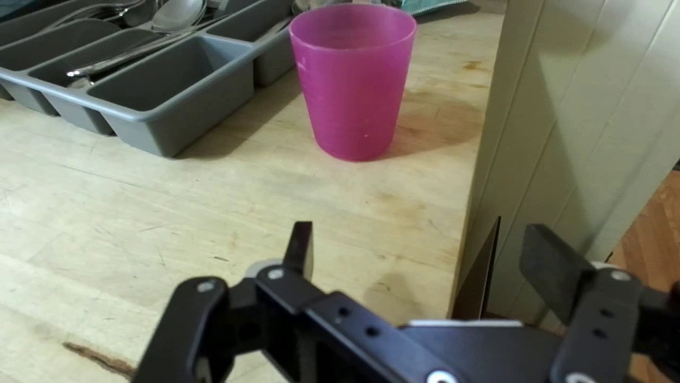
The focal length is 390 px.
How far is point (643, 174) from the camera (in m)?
0.718
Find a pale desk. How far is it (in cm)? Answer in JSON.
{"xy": [159, 213], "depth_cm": 23.9}
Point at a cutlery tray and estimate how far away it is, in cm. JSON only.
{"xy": [206, 114], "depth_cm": 28.8}
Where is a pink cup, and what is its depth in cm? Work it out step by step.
Position in the image: (353, 90)
Edge pixels: (296, 67), (404, 88)
Size in pixels = sqrt((404 - 296)**2 + (88 - 67)**2) = 110 px
Real size ~ 6.8 cm
Distance from the camera = focal length * real size / size in pixels = 390 * 6.8 / 110 = 24.1 cm
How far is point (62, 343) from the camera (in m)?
0.178
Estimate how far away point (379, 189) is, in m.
0.252
